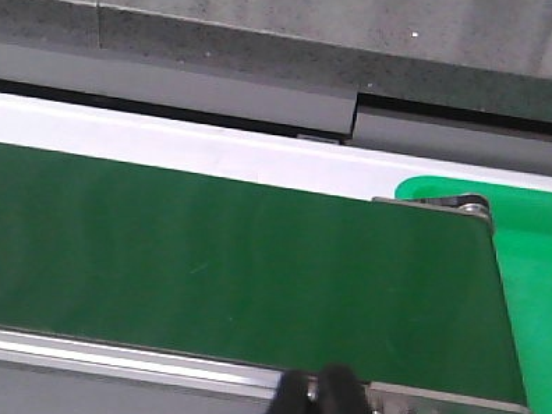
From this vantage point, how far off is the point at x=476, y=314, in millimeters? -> approximately 357 mm
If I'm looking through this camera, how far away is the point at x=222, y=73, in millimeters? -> approximately 597 mm
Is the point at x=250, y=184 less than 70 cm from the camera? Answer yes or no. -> yes
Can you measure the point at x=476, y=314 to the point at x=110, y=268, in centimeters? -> approximately 19.3 cm
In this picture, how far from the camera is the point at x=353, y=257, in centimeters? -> approximately 38.6 cm
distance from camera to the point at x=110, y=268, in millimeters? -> approximately 359 mm
